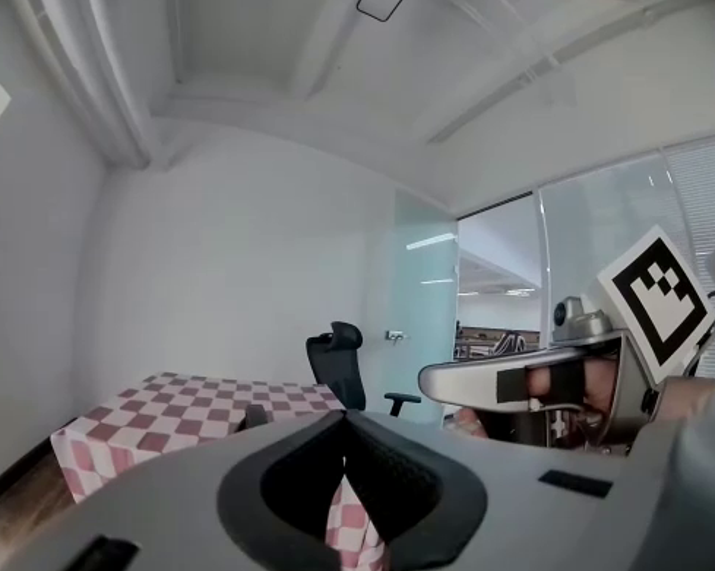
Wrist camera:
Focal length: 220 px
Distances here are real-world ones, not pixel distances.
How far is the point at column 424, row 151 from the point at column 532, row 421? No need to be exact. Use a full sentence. The estimated distance from the point at column 532, row 421 to the point at column 424, row 151 is 3.10m.
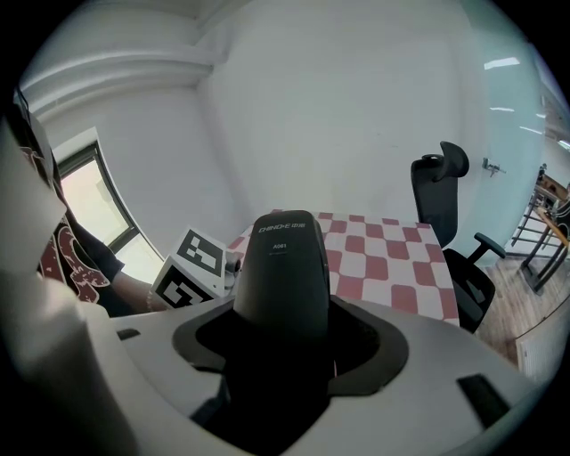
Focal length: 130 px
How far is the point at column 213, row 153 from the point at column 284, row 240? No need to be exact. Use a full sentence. The estimated distance from the point at column 284, row 240 to the point at column 213, row 153 is 1.65m.
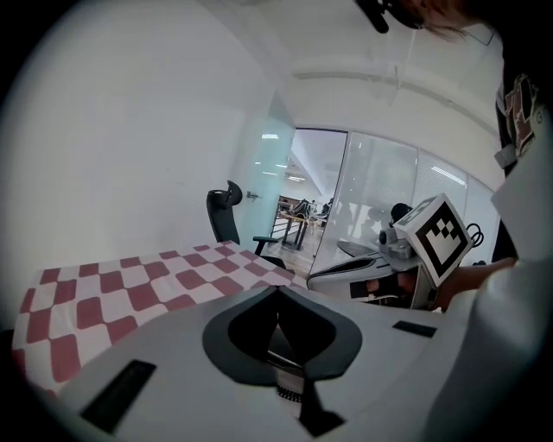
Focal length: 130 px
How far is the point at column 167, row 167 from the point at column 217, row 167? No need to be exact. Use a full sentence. The estimated distance from the point at column 217, row 167 to the point at column 167, row 167 is 0.45m.
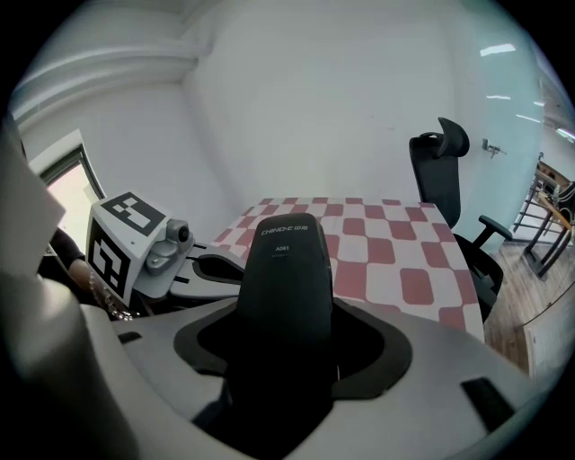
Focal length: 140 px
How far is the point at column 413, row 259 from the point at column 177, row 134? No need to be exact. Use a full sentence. The estimated distance from the point at column 177, row 134 to the point at column 413, row 259 is 1.77m.
